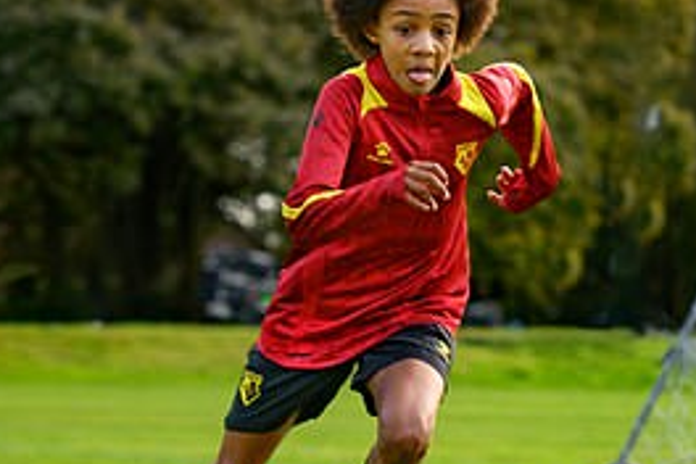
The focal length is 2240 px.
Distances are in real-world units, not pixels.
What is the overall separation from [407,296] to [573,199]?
2996 centimetres

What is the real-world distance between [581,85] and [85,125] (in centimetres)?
824

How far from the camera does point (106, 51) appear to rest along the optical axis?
32.1 metres

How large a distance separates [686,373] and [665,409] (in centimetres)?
750

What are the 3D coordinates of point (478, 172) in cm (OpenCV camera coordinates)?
(192, -87, 3309)

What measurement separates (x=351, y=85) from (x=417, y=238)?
44 centimetres

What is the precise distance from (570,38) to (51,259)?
9.30 m

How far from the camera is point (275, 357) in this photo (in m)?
5.90

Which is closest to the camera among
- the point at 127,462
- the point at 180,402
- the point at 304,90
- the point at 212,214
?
the point at 127,462

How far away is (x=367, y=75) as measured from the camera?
19.9 ft

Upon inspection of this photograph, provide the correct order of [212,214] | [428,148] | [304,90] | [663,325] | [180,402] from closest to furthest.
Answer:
1. [428,148]
2. [180,402]
3. [304,90]
4. [212,214]
5. [663,325]

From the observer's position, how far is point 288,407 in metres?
5.86

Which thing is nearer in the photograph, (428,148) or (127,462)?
(428,148)

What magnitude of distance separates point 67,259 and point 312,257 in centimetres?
3294

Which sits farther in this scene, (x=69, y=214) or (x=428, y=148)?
(x=69, y=214)

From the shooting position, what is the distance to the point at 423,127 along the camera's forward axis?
19.9 feet

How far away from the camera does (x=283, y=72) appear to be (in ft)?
108

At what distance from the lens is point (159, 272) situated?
1478 inches

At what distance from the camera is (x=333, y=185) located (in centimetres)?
579

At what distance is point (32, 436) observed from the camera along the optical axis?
682 inches

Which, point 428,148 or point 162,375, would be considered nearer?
point 428,148

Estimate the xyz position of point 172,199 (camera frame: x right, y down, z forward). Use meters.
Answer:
(-2.94, -0.55, 38.07)

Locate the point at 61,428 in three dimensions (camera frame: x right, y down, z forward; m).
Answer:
(-2.33, 1.61, 18.45)
